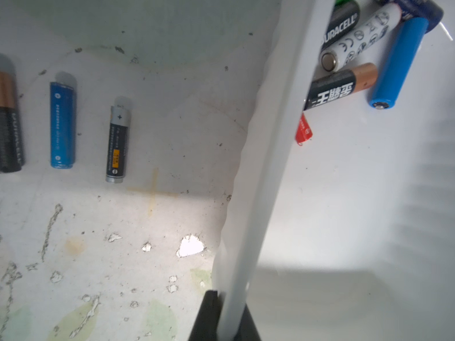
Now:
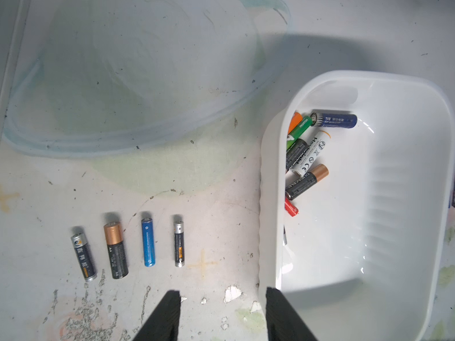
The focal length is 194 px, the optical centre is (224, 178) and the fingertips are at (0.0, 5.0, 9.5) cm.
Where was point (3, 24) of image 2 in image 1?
out of view
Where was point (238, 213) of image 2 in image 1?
[222, 126]
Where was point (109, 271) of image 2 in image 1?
out of view
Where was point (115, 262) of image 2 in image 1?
out of view
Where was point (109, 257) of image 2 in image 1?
out of view
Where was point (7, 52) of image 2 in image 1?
out of view
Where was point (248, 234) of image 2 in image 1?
[231, 165]
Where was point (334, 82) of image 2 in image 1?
out of view
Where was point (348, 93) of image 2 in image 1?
out of view
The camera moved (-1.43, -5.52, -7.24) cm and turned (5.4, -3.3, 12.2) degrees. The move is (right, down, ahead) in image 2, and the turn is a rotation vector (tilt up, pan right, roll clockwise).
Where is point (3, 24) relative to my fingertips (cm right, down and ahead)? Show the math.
Same point in image 1: out of view, so can't triangulate
Depth ≈ 14.1 cm
Right of the camera ≈ -16.0 cm
Down from the camera ≈ -10.5 cm
Offset = (right, down, depth) - fingertips = (-16.0, -10.5, 14.1) - (0.0, 5.0, 9.5) = (-16.0, -15.5, 4.6) cm
Would closing now pinch that exact spot? no
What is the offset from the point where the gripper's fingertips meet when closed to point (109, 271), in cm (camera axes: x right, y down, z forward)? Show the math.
Same point in image 1: out of view, so can't triangulate
Depth ≈ 19.0 cm
Right of the camera ≈ -11.2 cm
Down from the camera ≈ 8.6 cm
Offset = (right, down, depth) - fingertips = (-11.2, 8.6, 19.0) - (0.0, 5.0, 9.5) = (-11.2, 3.6, 9.5) cm
Would closing now pinch that exact spot? no
